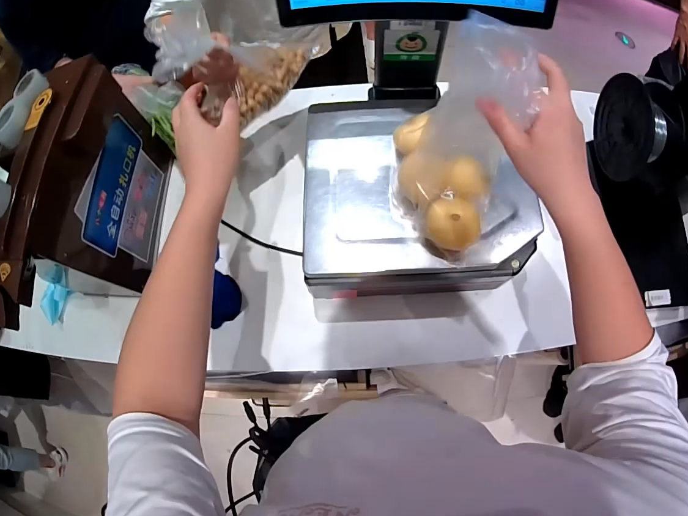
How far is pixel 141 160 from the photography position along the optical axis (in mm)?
638

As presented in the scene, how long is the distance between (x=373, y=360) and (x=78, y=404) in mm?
1149

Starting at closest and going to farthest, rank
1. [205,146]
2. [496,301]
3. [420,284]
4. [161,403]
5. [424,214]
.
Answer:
[161,403], [205,146], [424,214], [420,284], [496,301]

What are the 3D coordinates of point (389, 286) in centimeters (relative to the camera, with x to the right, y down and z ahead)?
(6.7, 4.2, 54.7)

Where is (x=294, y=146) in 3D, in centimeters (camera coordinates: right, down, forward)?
(-10.4, -22.8, 74.9)

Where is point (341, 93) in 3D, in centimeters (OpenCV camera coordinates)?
(-0.9, -36.0, 77.0)

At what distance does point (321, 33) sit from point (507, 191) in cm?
61.3

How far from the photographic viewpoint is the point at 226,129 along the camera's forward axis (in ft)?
1.245

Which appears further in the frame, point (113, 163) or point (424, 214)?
point (113, 163)

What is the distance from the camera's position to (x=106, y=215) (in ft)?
1.774

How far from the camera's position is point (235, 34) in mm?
760

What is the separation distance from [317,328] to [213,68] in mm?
456

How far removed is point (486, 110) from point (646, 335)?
281 mm

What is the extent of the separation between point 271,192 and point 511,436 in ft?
4.221

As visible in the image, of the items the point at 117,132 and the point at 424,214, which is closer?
the point at 424,214

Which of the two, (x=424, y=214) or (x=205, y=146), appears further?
(x=424, y=214)

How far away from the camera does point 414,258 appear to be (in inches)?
19.76

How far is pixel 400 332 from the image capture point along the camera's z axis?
0.633m

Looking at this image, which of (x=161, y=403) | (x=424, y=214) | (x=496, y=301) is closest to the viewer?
(x=161, y=403)

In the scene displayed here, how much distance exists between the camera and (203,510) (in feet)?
0.747

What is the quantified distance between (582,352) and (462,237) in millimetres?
206

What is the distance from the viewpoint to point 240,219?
72.1 cm

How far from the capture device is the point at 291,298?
2.177 feet
